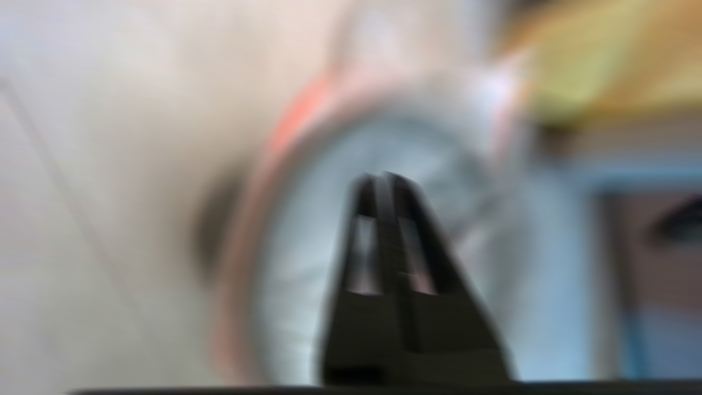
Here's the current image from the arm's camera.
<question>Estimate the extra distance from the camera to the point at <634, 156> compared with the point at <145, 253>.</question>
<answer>27.4 cm</answer>
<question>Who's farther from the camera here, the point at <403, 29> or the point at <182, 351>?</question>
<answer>The point at <403, 29></answer>
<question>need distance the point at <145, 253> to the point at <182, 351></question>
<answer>12.8 cm</answer>
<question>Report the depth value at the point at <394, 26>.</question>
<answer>60.3 cm</answer>
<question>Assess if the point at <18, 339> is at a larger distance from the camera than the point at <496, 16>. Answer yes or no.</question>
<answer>No</answer>
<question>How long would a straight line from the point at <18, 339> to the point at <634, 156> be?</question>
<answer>97.1 cm</answer>
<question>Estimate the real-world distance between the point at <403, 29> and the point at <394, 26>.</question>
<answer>2.0 cm</answer>
